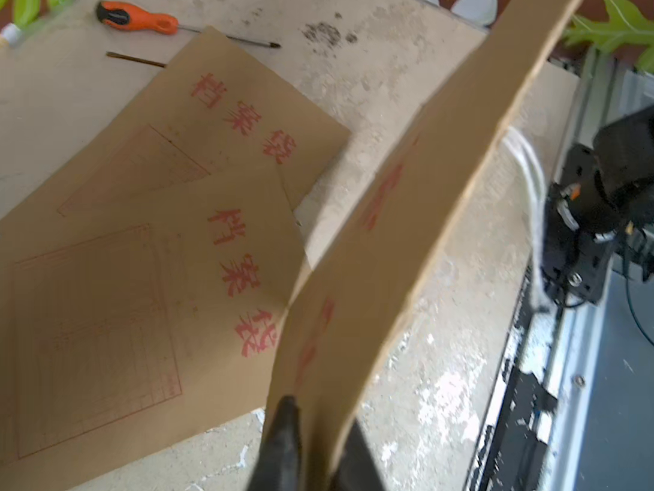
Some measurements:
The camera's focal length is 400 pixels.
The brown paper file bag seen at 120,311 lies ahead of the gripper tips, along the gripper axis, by 24.1 centimeters.
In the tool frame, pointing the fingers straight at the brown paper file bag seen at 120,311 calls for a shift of 19.4 centimeters left and 18.8 centimeters down.
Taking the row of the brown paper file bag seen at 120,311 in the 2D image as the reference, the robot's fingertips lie below it.
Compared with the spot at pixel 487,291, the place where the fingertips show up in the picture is lower.
